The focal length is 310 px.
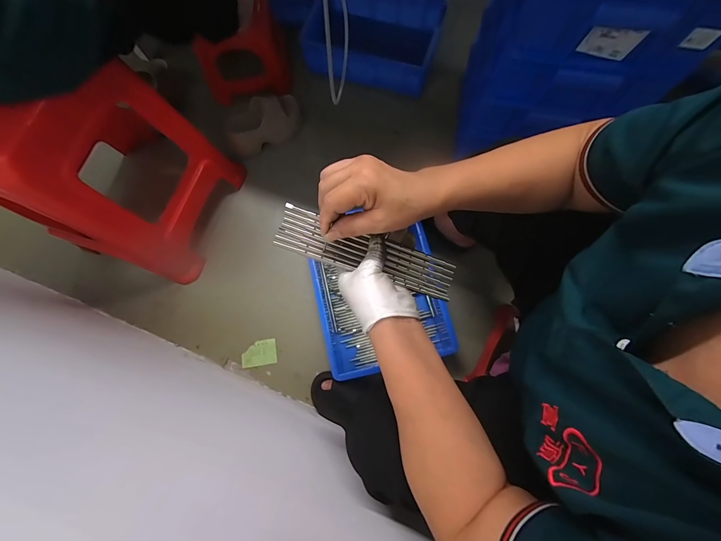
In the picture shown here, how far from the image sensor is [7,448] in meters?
0.288

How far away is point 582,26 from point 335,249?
0.509 metres

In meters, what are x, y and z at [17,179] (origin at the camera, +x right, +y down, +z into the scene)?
(-0.522, -0.139, 0.467)

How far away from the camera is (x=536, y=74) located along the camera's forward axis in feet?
1.771

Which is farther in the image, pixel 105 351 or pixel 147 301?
pixel 147 301

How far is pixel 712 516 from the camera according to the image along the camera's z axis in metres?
0.129

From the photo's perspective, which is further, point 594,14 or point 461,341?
point 461,341

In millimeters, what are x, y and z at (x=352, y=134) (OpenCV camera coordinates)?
(-25, -434, 977)

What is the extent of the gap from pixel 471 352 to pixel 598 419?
0.651 meters

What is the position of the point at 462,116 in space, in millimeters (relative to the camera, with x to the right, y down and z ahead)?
(308, -464, 920)

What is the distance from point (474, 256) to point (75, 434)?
0.836 meters

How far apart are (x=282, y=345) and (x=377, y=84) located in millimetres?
888

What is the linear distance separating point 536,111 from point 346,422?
0.702m

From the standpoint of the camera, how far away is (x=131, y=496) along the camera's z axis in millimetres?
281

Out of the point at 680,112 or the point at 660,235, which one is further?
the point at 680,112

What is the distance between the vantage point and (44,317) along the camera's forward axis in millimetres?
643

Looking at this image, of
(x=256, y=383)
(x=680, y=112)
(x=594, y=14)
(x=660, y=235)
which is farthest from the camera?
(x=256, y=383)

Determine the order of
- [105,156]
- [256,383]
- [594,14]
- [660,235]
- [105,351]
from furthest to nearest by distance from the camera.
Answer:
[105,156], [256,383], [105,351], [594,14], [660,235]

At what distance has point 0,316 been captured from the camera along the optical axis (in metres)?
0.549

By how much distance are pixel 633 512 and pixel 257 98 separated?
1.066 metres

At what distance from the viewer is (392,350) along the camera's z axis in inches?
11.87

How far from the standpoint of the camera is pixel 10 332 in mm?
510

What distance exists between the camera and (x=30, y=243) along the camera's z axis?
2.814 feet
